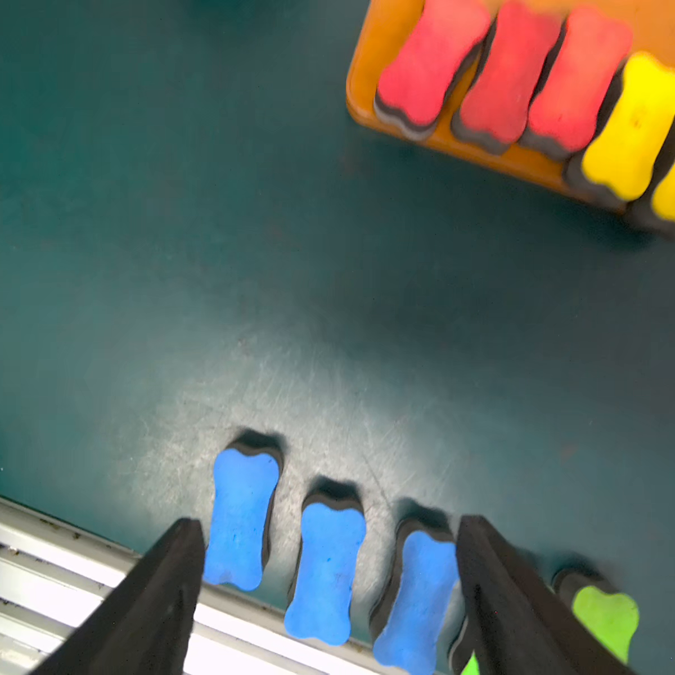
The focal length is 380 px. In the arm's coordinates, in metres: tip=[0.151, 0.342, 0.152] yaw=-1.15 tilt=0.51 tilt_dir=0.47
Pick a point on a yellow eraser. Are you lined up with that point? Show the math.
Yellow eraser: at (655, 88)
Spot straight below the gripper: (329, 432)
Gap right in the image ≈ 0.180 m
Gap up in the image ≈ 0.184 m
Image right, in the arm's axes = (cos(yaw), sin(yaw)) = (cos(-1.15), sin(-1.15)) = (0.408, -0.913)
Image up, in the arm's axes = (-sin(yaw), cos(yaw)) = (0.913, 0.408)
Move = gap right × image right + gap up × image up = 0.180 × (0.408, -0.913) + 0.184 × (0.913, 0.408) = (0.241, -0.089) m
Goal = tip + move = (0.151, 0.342) + (0.241, -0.089) = (0.392, 0.253) m
Distance to move = √(0.241² + (-0.089)²) = 0.257 m
Lined up (within 0.02 m)? 0.257 ≥ 0.02, so no
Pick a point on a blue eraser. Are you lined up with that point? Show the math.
Blue eraser: at (247, 474)
Spot straight below the gripper: (329, 432)
Gap right in the image ≈ -0.047 m
Gap up in the image ≈ -0.019 m
Image right, in the arm's axes = (cos(yaw), sin(yaw)) = (cos(-1.15), sin(-1.15)) = (0.408, -0.913)
Image up, in the arm's axes = (-sin(yaw), cos(yaw)) = (0.913, 0.408)
Move = gap right × image right + gap up × image up = -0.047 × (0.408, -0.913) + (-0.019) × (0.913, 0.408) = (-0.037, 0.035) m
Goal = tip + move = (0.151, 0.342) + (-0.037, 0.035) = (0.114, 0.377) m
Distance to move = √((-0.037)² + 0.035²) = 0.051 m
Lined up (within 0.02 m)? 0.051 ≥ 0.02, so no
